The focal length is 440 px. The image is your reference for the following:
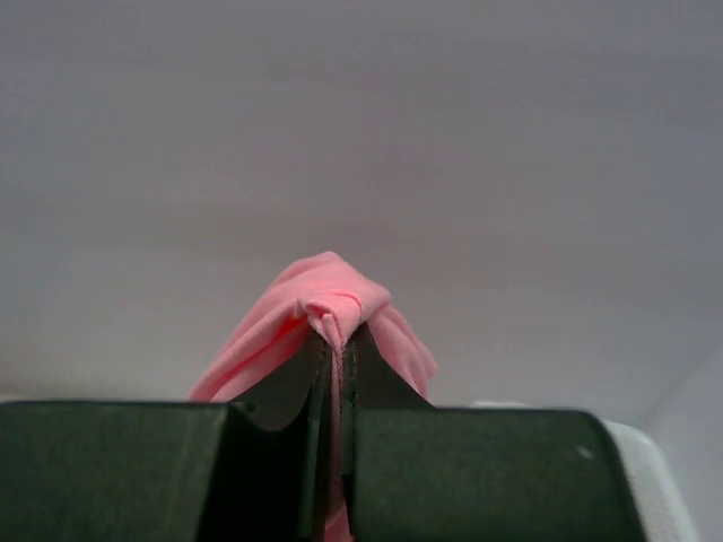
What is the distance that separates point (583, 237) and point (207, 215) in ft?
1.243

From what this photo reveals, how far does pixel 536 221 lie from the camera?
0.430 m

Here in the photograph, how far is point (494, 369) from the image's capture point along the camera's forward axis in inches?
22.71

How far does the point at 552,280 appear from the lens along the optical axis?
1.564 ft

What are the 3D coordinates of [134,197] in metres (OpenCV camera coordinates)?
(-0.227, -0.081, 0.439)

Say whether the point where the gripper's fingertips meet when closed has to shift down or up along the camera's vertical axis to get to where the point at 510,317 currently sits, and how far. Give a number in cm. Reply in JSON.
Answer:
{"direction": "down", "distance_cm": 3.0}

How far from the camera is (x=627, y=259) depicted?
0.452 m

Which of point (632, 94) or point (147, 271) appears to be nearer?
point (632, 94)

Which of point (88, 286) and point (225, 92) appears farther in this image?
point (88, 286)

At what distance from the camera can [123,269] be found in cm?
50.1

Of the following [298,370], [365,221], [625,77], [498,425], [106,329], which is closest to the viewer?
[498,425]

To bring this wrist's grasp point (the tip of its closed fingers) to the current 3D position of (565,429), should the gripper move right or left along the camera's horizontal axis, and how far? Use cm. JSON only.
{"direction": "right", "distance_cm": 2.1}

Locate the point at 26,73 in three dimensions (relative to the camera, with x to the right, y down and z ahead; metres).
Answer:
(-0.282, -0.171, 0.367)

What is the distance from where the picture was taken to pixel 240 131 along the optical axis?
0.389 metres

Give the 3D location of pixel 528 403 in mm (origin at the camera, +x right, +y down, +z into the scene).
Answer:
(233, 177, 618)

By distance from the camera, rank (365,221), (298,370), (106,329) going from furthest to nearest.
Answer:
(106,329), (365,221), (298,370)

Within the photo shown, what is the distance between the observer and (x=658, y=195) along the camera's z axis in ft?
1.325

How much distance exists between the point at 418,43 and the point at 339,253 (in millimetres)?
215

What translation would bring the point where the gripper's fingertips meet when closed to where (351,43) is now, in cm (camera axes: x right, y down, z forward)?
(-0.1, -19.7, 18.9)

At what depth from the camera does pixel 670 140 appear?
37.0cm

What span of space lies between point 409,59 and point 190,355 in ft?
1.498

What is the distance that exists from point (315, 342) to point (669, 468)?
653 mm

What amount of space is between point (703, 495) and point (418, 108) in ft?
1.815

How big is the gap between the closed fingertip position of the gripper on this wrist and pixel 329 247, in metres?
0.322

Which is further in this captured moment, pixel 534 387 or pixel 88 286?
pixel 534 387

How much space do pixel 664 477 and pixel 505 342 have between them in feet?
0.900

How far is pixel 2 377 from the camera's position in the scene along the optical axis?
653 mm
